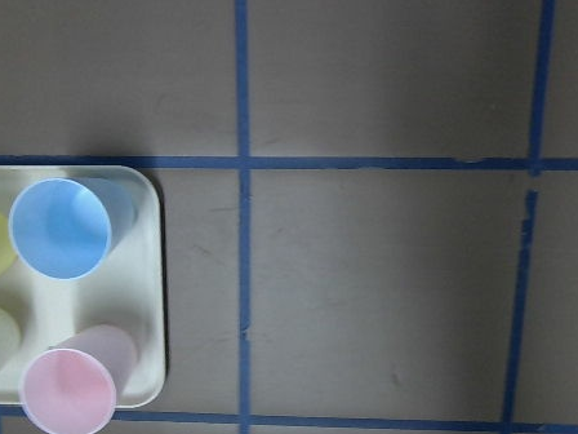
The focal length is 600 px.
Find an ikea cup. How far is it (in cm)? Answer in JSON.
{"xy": [69, 221], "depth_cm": 49.6}
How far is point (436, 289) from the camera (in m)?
0.526
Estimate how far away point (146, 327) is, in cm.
54.4
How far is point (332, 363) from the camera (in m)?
0.549
